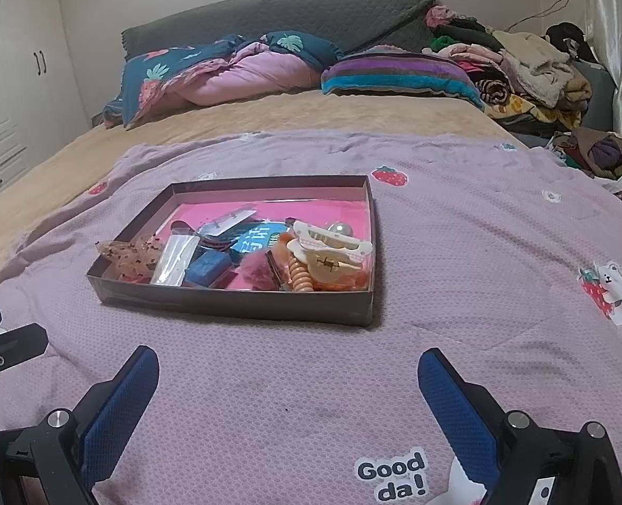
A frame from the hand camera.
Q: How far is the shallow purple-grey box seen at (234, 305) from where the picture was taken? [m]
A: 0.27 meters.
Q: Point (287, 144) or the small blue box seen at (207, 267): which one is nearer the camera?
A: The small blue box seen at (207, 267).
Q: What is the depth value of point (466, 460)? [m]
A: 0.07 meters.
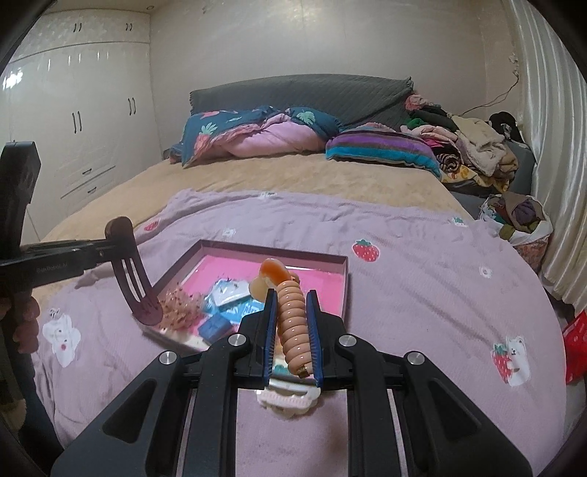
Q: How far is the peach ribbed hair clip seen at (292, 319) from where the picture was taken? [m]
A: 0.11 meters.
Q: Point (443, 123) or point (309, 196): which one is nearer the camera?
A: Point (309, 196).
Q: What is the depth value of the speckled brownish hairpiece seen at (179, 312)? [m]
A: 0.30 meters.
